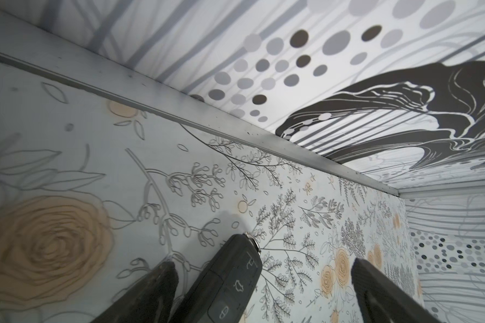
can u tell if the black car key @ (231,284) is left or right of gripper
left
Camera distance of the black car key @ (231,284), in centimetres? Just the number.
10.7
